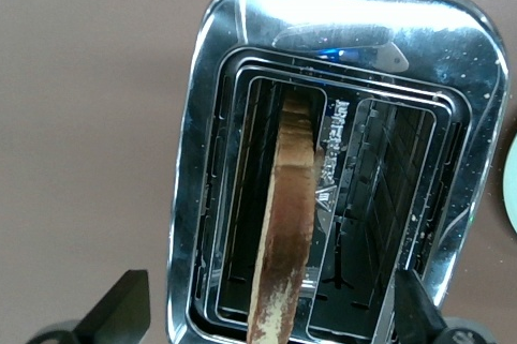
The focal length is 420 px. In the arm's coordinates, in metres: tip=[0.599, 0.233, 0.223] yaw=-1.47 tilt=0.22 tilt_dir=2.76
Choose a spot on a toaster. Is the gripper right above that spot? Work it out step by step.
Toaster: pixel (395, 60)
Where the gripper would land: (274, 274)
Error right in the picture ≈ 0.050 m
Error up in the picture ≈ 0.078 m
Picture right, in the arm's axes = (cos(yaw), sin(yaw)) = (cos(-1.47), sin(-1.47)) = (0.101, -0.995)
Picture up, in the arm's axes = (-sin(yaw), cos(yaw)) = (0.995, 0.101)
Move = error right * picture right + error up * picture up = 0.050 * (0.101, -0.995) + 0.078 * (0.995, 0.101) = (0.083, -0.042) m
Goal = tip + move = (0.599, 0.233) + (0.083, -0.042) = (0.682, 0.191) m
Length of the move = sqrt(0.083^2 + (-0.042)^2) = 0.093 m
Lined up (within 0.02 m)? 0.093 >= 0.02, so no
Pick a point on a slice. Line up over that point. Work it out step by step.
Slice: pixel (290, 208)
Where the gripper would land: (274, 274)
Error right in the picture ≈ 0.006 m
Error up in the picture ≈ 0.023 m
Picture right, in the arm's axes = (cos(yaw), sin(yaw)) = (cos(-1.47), sin(-1.47)) = (0.101, -0.995)
Picture up, in the arm's axes = (-sin(yaw), cos(yaw)) = (0.995, 0.101)
Move = error right * picture right + error up * picture up = 0.006 * (0.101, -0.995) + 0.023 * (0.995, 0.101) = (0.023, -0.004) m
Goal = tip + move = (0.599, 0.233) + (0.023, -0.004) = (0.622, 0.229) m
Length of the move = sqrt(0.023^2 + (-0.004)^2) = 0.023 m
Lined up already (within 0.02 m)? 0.023 >= 0.02, so no
